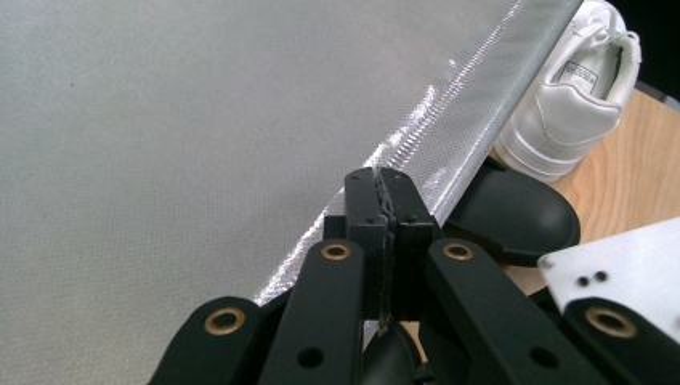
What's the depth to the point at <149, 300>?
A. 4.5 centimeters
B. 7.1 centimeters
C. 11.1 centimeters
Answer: C.
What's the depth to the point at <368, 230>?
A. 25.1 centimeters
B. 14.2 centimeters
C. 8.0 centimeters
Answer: C.
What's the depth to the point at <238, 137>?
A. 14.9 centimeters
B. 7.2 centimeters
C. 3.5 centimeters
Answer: A.
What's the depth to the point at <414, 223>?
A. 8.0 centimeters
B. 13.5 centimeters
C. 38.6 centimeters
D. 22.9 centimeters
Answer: A.
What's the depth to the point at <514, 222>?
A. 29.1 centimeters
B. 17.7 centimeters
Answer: A.
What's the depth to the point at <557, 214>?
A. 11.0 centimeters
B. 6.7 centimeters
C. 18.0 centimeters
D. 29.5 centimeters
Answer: D.
